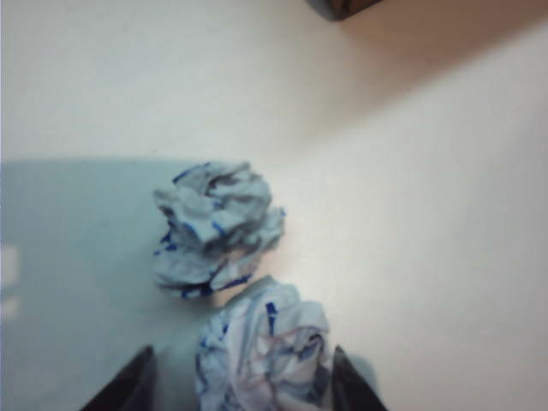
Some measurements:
1. How far is the ball near [265, 356] displaced sideways from the gripper fingers, in mm?
Right 5 mm
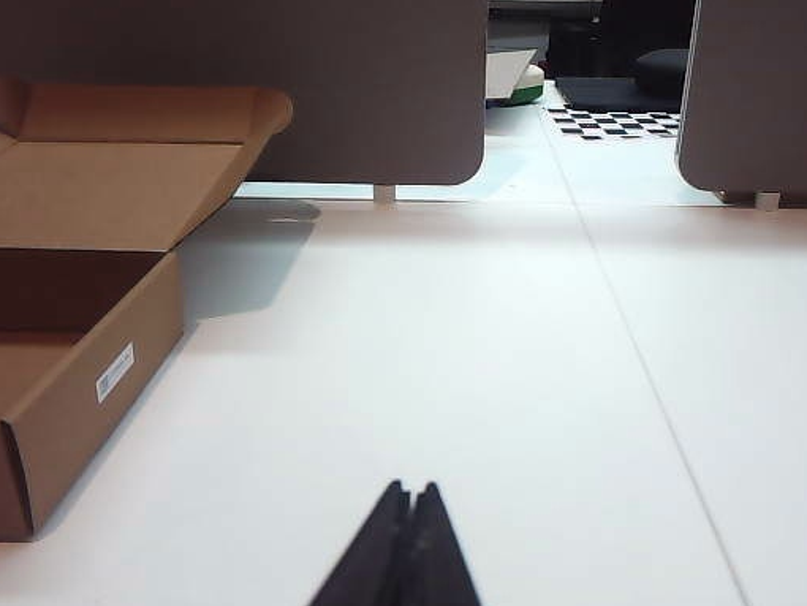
2. How far is the box near [73, 355] displaced sideways from the gripper fingers?
a: right 193 mm b: left 193 mm
b
